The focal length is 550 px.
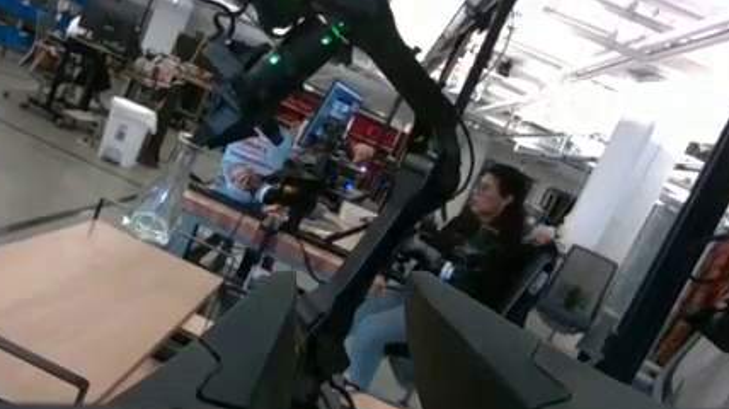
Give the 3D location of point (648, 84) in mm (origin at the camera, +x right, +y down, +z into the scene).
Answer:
(2297, -981, 4727)

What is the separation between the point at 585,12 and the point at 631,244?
186.4 cm

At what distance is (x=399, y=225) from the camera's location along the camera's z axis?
76.1cm

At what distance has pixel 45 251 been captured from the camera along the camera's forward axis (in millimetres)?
564

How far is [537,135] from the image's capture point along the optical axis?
520.0cm

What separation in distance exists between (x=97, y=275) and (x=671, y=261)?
706 mm

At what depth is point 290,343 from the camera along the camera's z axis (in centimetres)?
8.7

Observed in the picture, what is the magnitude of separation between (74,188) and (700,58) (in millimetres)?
4724

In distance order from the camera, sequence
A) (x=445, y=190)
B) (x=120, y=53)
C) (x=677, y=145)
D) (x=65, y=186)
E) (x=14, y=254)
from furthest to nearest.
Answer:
(x=120, y=53) → (x=677, y=145) → (x=65, y=186) → (x=445, y=190) → (x=14, y=254)

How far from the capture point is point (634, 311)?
76.7cm

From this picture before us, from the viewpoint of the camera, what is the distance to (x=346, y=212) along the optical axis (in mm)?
2489

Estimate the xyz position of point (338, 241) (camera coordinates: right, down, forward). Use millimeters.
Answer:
(-101, 134, 2020)

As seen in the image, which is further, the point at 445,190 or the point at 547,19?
the point at 547,19

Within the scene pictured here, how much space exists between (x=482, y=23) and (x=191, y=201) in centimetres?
139.1

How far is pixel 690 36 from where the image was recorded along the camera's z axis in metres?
3.69

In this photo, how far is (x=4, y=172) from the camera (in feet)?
12.10

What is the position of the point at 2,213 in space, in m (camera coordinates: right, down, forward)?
(-2.156, 0.057, 3.071)

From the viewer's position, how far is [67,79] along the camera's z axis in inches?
200.83

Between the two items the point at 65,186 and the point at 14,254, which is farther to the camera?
the point at 65,186

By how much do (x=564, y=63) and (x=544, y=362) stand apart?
5.27m

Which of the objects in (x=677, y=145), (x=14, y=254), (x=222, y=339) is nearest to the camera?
(x=222, y=339)

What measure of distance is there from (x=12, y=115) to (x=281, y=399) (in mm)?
5745

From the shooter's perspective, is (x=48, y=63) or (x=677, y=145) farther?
(x=48, y=63)
